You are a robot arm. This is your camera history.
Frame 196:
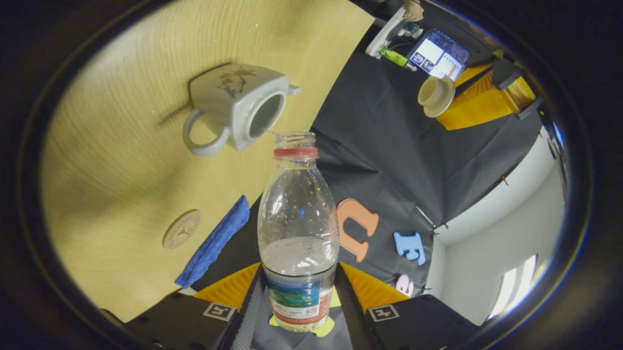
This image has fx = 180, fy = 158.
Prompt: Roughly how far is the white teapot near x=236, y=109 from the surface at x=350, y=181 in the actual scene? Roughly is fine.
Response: roughly 101cm

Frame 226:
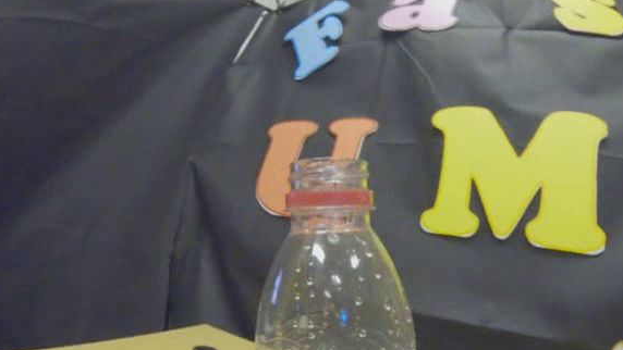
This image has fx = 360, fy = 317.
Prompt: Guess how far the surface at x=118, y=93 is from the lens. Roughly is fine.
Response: roughly 107cm

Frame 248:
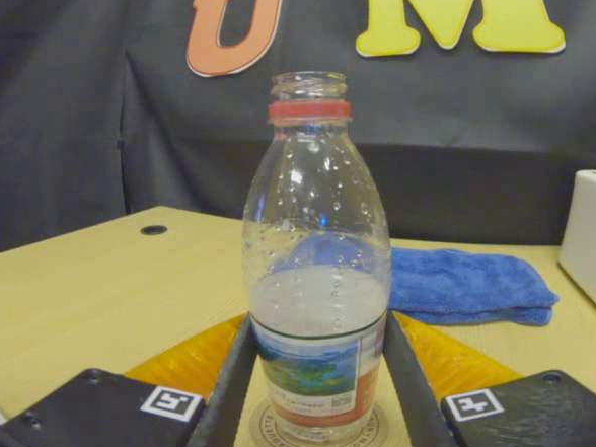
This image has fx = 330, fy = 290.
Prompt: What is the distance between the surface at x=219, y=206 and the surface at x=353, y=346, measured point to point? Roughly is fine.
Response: roughly 71cm

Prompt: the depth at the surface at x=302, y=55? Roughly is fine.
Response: roughly 56cm

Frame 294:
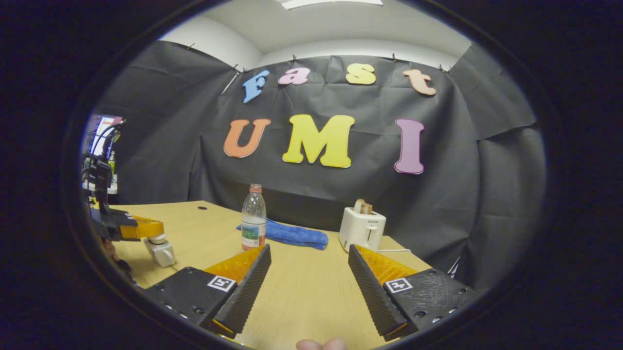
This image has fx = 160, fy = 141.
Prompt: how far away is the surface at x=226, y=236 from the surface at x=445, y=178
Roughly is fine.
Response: roughly 100cm

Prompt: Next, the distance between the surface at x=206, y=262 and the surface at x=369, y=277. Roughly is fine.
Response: roughly 40cm

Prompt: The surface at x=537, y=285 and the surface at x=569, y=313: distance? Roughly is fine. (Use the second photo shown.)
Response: roughly 9cm

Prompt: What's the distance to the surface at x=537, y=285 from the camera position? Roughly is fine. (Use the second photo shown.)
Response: roughly 49cm

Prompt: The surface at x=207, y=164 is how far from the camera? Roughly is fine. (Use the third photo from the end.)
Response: roughly 117cm

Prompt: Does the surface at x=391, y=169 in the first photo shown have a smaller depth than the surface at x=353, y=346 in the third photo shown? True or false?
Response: false

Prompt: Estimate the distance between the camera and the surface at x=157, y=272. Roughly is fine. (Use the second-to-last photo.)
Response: roughly 46cm

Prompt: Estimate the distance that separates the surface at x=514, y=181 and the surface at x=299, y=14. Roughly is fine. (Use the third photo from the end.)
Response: roughly 121cm

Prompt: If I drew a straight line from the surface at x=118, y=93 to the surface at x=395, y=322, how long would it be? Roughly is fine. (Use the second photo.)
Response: roughly 127cm

